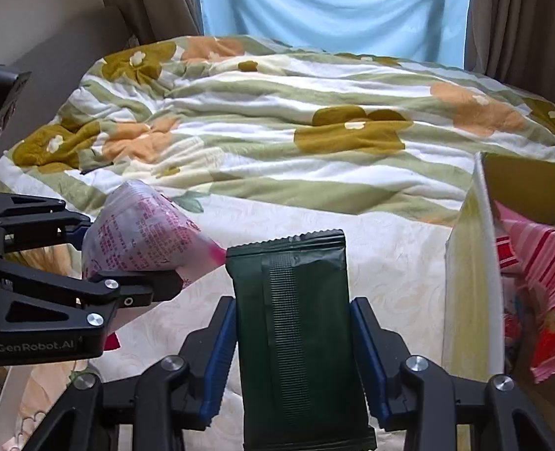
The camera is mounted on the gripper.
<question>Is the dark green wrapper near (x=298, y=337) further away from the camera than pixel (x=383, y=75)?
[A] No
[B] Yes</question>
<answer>[A]</answer>
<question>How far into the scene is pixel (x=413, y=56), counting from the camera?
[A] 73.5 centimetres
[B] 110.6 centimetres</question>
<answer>[B]</answer>
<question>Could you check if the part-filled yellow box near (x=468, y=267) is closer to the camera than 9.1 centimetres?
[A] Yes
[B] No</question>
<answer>[B]</answer>
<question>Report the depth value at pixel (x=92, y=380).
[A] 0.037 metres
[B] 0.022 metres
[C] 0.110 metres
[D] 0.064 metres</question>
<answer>[D]</answer>
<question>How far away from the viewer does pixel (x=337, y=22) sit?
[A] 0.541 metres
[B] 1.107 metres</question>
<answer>[B]</answer>
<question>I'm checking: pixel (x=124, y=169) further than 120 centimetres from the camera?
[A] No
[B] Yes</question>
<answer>[A]</answer>
